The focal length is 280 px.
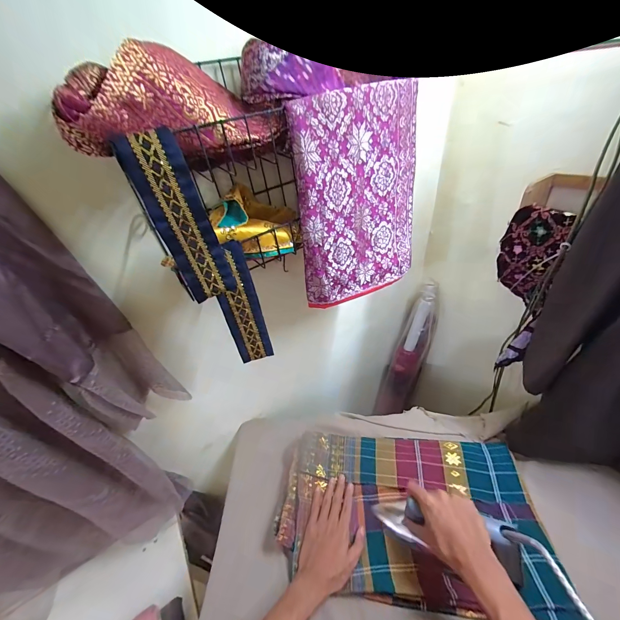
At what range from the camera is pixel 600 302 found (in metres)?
0.391

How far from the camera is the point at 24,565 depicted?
0.507 m

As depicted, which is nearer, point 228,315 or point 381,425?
point 228,315

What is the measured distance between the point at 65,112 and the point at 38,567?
776 mm

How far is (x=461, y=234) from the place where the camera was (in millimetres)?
701

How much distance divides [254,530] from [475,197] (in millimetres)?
832

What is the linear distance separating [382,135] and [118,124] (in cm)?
31.1

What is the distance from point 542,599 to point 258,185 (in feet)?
2.442

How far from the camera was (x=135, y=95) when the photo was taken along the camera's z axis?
0.244 meters

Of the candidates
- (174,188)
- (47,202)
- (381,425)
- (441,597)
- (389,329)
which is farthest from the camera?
(389,329)

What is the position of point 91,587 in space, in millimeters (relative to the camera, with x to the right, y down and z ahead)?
(-462, 587, 596)

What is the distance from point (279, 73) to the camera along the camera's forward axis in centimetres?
30.0

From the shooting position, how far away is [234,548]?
517mm

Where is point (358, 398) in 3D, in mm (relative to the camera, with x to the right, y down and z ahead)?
(178, 322, 1023)

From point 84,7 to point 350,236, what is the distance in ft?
1.350

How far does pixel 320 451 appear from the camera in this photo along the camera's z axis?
599 mm

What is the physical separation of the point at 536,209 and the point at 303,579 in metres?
0.698

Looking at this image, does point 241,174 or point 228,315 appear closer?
point 228,315

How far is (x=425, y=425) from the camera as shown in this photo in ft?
2.066

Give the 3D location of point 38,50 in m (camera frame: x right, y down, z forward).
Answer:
(-0.258, -0.247, 0.265)

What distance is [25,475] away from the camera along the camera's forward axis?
1.303 ft

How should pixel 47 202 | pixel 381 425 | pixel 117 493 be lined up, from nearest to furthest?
pixel 47 202 < pixel 117 493 < pixel 381 425

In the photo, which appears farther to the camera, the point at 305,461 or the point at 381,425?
the point at 381,425
